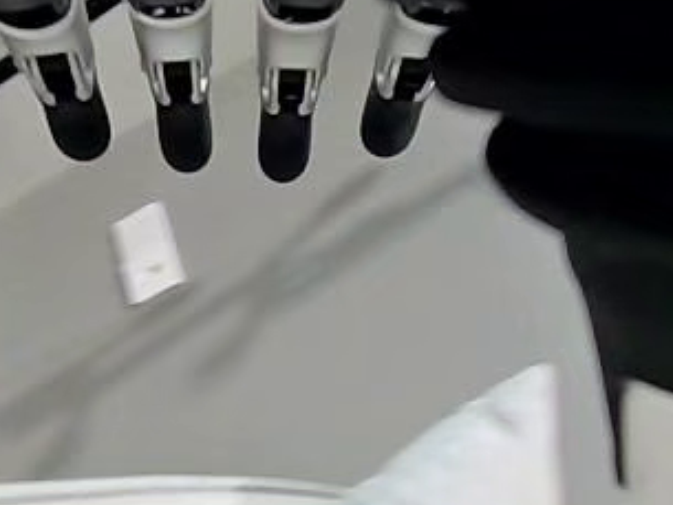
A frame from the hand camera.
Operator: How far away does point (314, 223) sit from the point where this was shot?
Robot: Its depth is about 40.8 inches.
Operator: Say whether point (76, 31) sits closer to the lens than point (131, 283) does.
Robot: yes
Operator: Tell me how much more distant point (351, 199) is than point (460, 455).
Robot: Around 25.8 inches deeper.
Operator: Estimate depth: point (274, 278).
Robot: The camera is 40.1 inches from point (274, 278).
